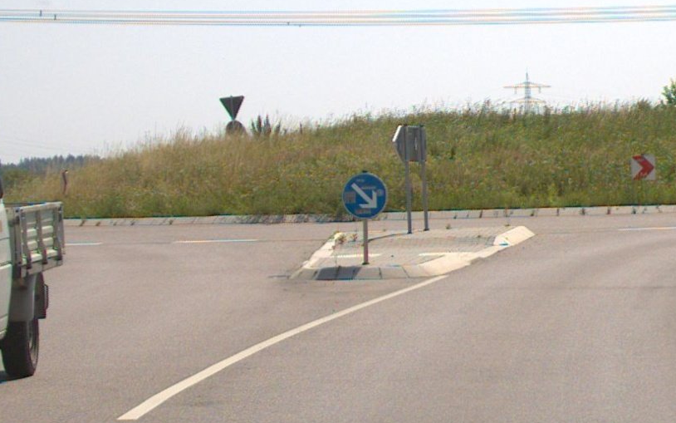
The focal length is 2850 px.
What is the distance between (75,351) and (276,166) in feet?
123

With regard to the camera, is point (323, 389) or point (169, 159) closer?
point (323, 389)

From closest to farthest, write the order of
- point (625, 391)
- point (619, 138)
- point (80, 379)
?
1. point (625, 391)
2. point (80, 379)
3. point (619, 138)

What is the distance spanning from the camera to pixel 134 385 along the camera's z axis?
63.6 feet

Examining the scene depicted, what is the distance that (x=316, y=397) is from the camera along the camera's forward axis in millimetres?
18434

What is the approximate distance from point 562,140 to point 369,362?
40435mm

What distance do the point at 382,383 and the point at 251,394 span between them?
1141mm

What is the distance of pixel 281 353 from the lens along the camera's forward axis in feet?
74.8

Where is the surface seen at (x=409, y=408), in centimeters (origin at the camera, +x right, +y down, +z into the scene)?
(44, 121, 1765)

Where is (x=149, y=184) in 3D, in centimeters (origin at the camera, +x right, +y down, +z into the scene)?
(-404, -56, 6139)

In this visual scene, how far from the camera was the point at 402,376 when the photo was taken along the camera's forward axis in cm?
2016

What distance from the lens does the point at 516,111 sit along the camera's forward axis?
236ft

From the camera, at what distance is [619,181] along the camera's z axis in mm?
57903

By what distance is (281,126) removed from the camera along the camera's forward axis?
238ft

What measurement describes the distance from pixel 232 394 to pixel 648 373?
3380 millimetres

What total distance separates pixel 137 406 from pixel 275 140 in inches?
1821

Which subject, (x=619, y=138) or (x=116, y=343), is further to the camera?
(x=619, y=138)

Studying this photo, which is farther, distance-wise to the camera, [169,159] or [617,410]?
[169,159]

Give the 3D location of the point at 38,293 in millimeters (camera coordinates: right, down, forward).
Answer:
(-2071, 567, 19859)

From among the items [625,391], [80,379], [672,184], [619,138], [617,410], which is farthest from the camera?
[619,138]

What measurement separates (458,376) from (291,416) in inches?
125

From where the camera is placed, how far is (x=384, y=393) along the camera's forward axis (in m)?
18.5

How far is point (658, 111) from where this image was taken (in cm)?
6496
